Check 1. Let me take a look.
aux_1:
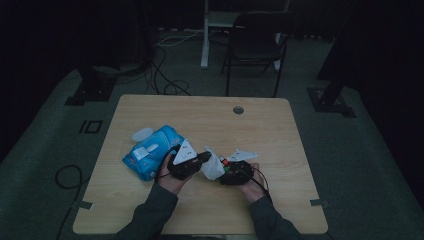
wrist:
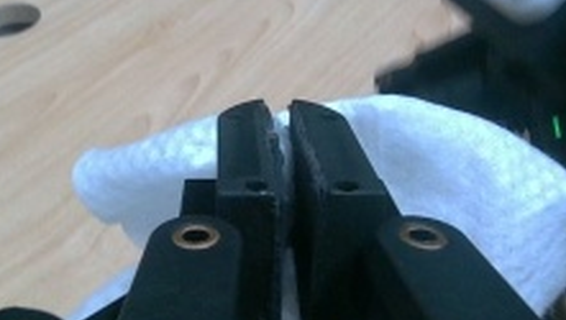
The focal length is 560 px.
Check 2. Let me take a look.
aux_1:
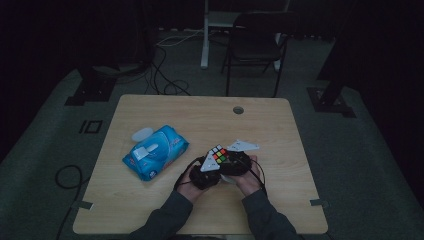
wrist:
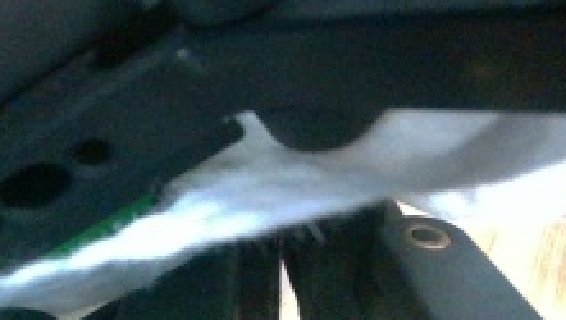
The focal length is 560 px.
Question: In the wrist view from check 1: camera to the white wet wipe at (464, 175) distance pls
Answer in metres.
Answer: 0.093 m.

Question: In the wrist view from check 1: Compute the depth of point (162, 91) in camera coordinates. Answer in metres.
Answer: 0.350 m.

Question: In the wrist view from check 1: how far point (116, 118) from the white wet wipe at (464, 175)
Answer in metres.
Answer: 0.271 m.

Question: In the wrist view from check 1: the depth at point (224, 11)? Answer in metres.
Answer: 0.422 m.

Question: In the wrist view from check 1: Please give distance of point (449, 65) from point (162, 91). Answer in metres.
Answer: 0.205 m.

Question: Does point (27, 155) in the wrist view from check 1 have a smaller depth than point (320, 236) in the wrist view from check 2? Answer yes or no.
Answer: No.

